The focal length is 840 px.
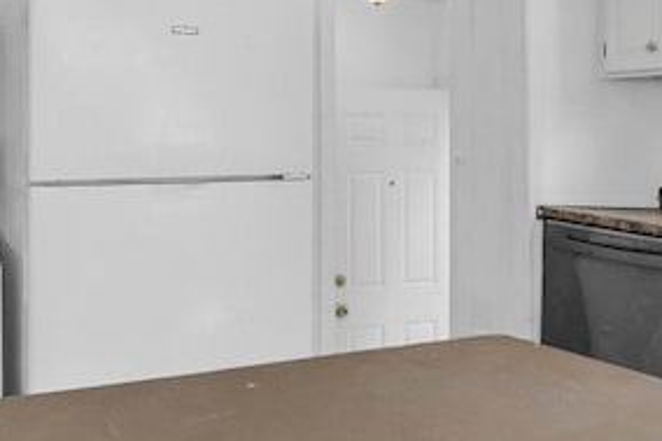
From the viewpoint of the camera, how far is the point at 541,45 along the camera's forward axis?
11.1 feet

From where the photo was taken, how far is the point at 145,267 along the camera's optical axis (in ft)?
7.66

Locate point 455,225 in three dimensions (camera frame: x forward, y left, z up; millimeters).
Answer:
(3890, -572, -14)

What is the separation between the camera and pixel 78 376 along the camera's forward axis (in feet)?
7.48

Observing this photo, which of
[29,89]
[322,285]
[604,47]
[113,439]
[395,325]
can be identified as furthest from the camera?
[395,325]

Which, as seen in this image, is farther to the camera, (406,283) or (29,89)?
(406,283)

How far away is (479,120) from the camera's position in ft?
12.1

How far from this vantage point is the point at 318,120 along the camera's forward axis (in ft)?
9.56

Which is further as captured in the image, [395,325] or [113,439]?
[395,325]

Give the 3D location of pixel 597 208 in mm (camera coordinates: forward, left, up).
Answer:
(3425, -1079, 54)

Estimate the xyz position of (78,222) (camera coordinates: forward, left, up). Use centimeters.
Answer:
(224, 67, 0)

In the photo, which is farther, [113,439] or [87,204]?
[87,204]

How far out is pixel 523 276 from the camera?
3433 millimetres

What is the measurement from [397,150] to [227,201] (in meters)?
2.33

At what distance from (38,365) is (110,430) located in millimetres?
1691

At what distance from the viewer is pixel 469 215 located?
3778 millimetres

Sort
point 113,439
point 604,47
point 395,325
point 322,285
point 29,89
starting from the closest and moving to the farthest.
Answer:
point 113,439, point 29,89, point 322,285, point 604,47, point 395,325

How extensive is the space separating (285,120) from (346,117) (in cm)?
203

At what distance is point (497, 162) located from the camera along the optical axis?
11.7ft

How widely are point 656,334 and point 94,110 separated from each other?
6.21ft

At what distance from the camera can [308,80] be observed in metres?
2.55

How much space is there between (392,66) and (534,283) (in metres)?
2.44

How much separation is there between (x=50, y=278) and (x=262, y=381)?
1.59m
